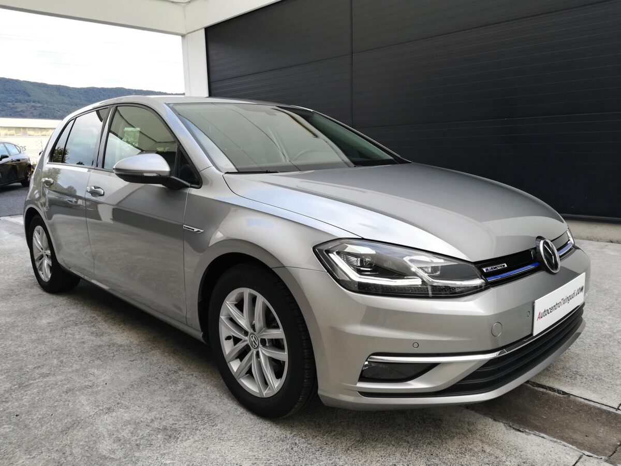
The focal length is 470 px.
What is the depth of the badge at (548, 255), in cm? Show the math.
Edges: (540, 237), (554, 274)
Actual size: about 15.8 cm
Size in the image = sqrt((554 - 540)^2 + (274 - 237)^2) = 40 px
Distance = focal length * actual size / size in the image = 470 * 15.8 / 40 = 185.7 cm
